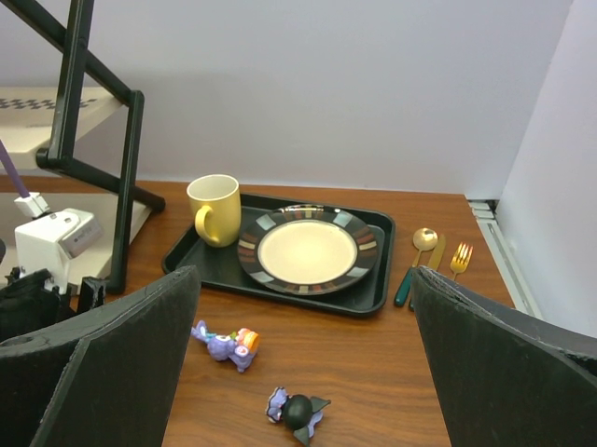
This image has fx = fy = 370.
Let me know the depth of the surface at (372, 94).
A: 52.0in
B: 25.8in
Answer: B
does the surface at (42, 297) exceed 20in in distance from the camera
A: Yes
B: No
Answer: B
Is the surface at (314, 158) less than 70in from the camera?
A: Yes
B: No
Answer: A
